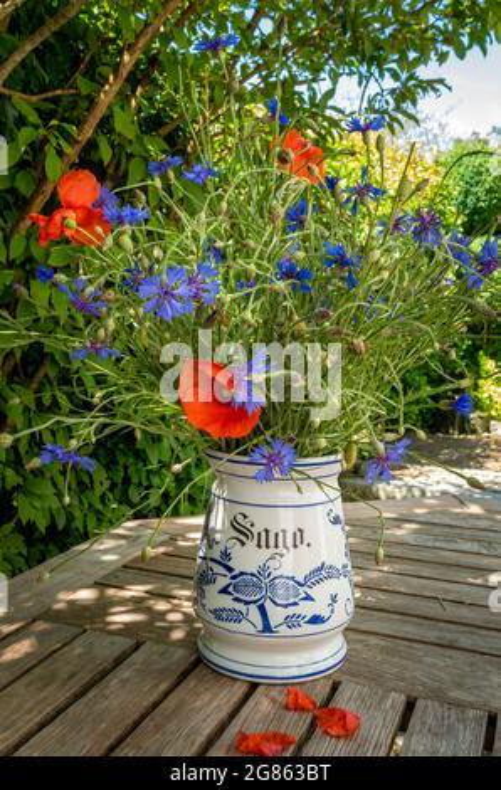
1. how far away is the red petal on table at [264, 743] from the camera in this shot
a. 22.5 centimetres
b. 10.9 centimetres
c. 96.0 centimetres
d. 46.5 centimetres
c
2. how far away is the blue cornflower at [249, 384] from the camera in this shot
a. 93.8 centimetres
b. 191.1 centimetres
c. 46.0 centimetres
a
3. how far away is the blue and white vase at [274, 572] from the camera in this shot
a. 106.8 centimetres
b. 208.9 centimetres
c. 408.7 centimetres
a
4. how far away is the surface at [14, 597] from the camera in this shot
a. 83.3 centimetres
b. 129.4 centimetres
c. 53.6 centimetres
b
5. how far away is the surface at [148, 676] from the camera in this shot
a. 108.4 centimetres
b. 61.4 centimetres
a
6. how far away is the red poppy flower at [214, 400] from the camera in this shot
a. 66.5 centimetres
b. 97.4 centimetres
b
